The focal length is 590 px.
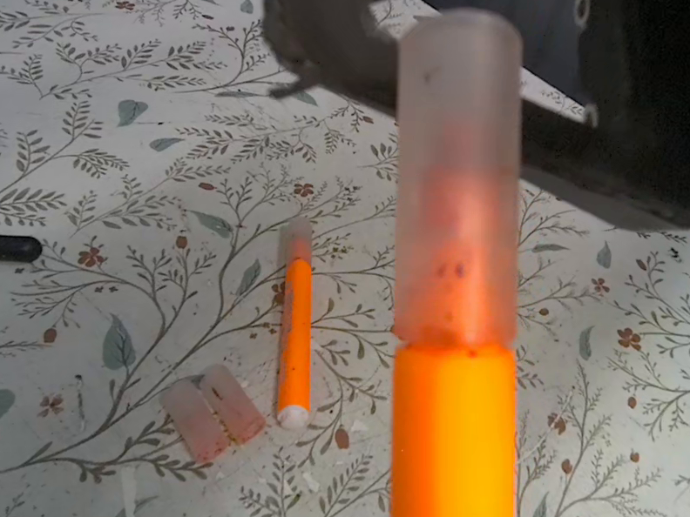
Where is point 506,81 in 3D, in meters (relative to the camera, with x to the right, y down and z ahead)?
(0.019, -0.020, 0.067)

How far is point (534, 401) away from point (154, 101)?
1.102 ft

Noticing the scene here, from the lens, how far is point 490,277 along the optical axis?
6.6 centimetres

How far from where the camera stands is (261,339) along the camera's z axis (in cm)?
34.1

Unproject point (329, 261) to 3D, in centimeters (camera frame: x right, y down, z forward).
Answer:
(-0.6, 0.2, 38.8)

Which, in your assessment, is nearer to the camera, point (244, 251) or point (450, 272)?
point (450, 272)

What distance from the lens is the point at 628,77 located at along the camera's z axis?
0.094m

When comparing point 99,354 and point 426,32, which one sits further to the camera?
point 99,354

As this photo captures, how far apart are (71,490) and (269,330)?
0.375 feet

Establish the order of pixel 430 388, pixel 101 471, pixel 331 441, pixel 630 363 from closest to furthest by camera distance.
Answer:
pixel 430 388 → pixel 101 471 → pixel 331 441 → pixel 630 363

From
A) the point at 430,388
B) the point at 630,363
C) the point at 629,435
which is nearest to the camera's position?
the point at 430,388

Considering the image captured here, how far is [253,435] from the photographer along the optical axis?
30.2 centimetres

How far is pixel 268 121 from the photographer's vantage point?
0.471 metres

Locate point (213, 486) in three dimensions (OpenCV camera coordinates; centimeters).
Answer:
(-5.7, 9.7, 28.6)

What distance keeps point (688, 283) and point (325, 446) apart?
322mm

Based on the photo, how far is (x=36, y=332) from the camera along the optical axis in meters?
0.324

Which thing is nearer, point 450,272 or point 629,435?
point 450,272

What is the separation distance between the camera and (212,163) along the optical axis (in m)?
0.428

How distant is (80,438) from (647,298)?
0.371 m

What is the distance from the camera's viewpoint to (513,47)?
0.068m

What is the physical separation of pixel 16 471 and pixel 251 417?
9.6cm

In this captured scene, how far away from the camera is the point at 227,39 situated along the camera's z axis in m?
0.537

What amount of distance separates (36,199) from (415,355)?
14.42 inches
